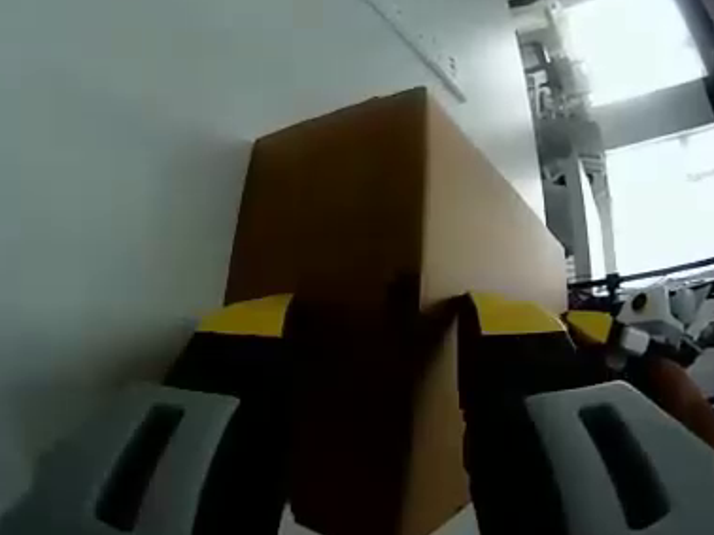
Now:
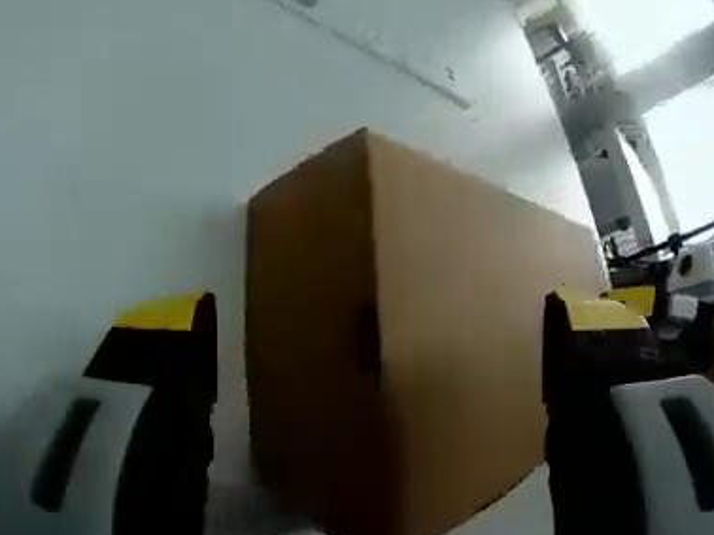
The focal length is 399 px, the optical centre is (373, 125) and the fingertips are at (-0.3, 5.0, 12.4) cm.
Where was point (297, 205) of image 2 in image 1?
[325, 151]
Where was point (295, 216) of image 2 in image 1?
[320, 163]
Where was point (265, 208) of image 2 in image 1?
[277, 150]
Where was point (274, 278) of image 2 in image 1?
[277, 225]
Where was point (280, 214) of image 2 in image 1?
[298, 158]
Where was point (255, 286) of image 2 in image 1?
[247, 232]
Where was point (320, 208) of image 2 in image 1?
[355, 159]
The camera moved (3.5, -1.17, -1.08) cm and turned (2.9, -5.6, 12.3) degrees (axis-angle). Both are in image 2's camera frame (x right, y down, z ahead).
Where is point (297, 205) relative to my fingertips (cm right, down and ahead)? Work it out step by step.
Same point in image 1: (325, 151)
Lens distortion: small
Corrected for the turn = (325, 151) rotated by (-2.9, 5.6, -12.3) degrees = (373, 176)
Parallax in x = 373 - 297 = 76 px
Pixels from centre = 373 - 373 = 0 px
Depth = (focal length · move right - pixels from centre · move ahead) / parallax = (399 · 3.5 - 0 · (-1.08)) / 76 = (1396.5 - 0) / 76 = 1396.5 / 76 = 18.4 cm
Right of the camera = (x - centre x) · depth / focal length = (297 - 373) · 18.4 / 399 = -3.5 cm
Down from the camera = (y - centre y) · depth / focal length = (205 - 125) · 18.4 / 399 = 3.7 cm
From the fingertips = (right, down, depth) - fingertips = (-3.5, 3.7, 18.4) - (-0.3, 5.0, 12.4) = (-3.2, -1.3, 6.0) cm
Between the fingers? no
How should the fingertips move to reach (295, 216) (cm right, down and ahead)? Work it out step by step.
Same point in image 1: (320, 163)
Lens distortion: small
Corrected for the turn = (320, 163) rotated by (-2.9, 5.6, -12.3) degrees = (370, 189)
Parallax in x = 370 - 295 = 75 px
Pixels from centre = 370 - 373 = -3 px
Depth = (focal length · move right - pixels from centre · move ahead) / parallax = (399 · 3.5 - (-3) · (-1.08)) / 75 = (1396.5 - 3.24) / 75 = 1393.26 / 75 = 18.6 cm
Right of the camera ≈ -3.8 cm
Down from the camera ≈ 4.4 cm
From the fingertips = (right, down, depth) - fingertips = (-3.8, 4.4, 18.6) - (-0.3, 5.0, 12.4) = (-3.5, -0.6, 6.2) cm
Between the fingers? no
